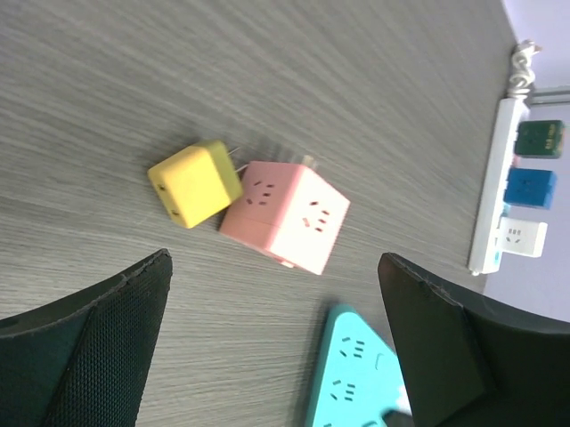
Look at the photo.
Should I tell a person facing the camera to turn to their left from the small yellow cube seen at x=194, y=182 to find the pink cube seen at x=289, y=216? Format: JSON -> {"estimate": "yes"}
To get farther from the small yellow cube seen at x=194, y=182, which way should the gripper slide sideways in the camera's view, right or left? Format: JSON -> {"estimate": "right"}
